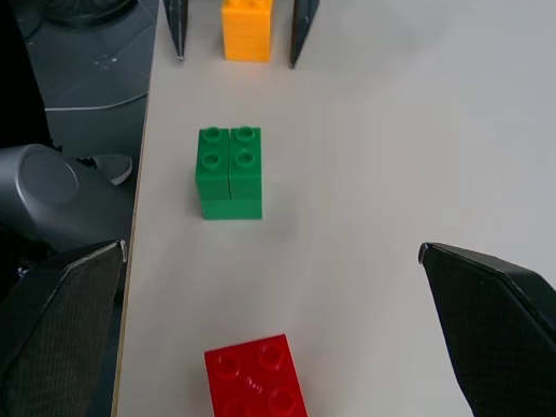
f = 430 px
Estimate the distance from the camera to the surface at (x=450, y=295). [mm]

92 mm

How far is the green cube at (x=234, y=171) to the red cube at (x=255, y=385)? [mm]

93 mm

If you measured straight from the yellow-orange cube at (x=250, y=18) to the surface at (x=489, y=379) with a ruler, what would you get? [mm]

244 mm

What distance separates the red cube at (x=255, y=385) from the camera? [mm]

144 mm

